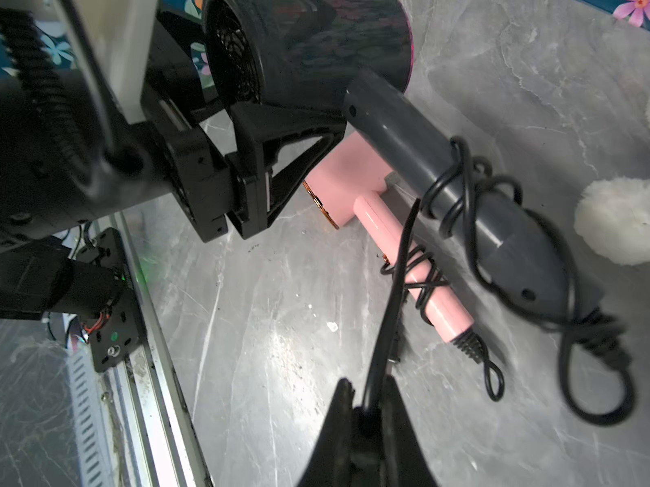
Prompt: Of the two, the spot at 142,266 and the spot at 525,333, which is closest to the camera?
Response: The spot at 525,333.

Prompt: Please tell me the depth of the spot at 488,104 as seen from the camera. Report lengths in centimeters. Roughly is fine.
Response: Approx. 33 cm.

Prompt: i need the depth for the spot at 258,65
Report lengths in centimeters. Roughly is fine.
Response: Approx. 14 cm.

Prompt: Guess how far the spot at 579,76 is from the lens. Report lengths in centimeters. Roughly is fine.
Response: Approx. 30 cm.

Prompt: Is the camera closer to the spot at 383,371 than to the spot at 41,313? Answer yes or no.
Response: Yes.

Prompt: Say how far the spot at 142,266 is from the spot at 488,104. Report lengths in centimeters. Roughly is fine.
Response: Approx. 54 cm.

